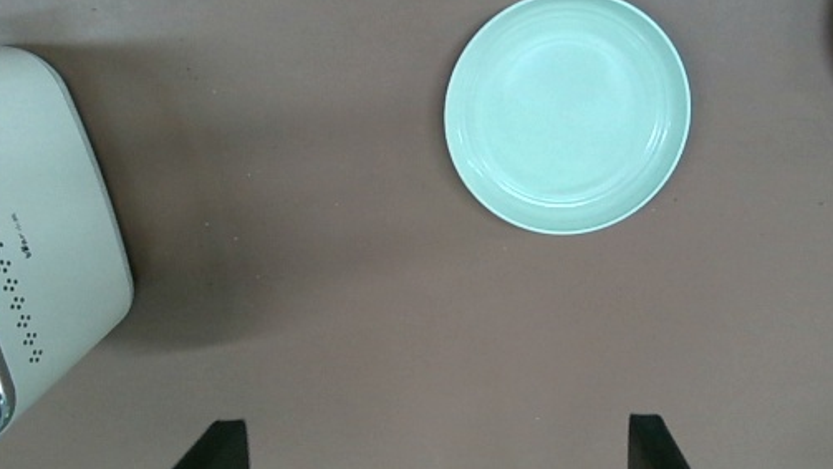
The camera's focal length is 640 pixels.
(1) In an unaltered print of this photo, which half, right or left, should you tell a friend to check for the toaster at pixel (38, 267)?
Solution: Left.
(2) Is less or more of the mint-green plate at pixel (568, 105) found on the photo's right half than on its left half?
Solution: More.
